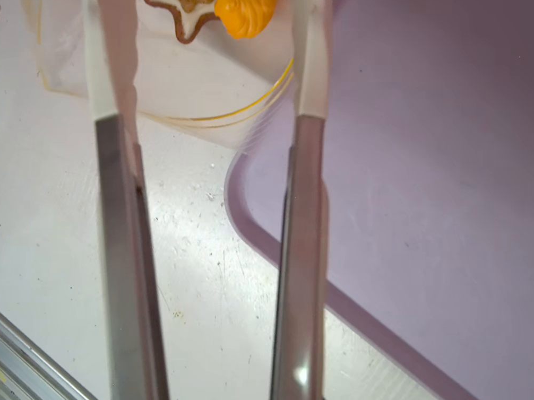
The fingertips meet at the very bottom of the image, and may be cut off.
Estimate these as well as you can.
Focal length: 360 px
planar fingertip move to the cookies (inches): 0 to the right and 3 up
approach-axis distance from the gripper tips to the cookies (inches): 6
